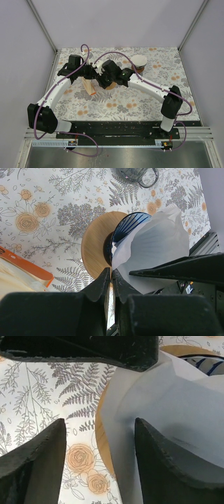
### Which way should the end effector shift to line up with the filter seen at x=204, y=416, left or right?
Right.

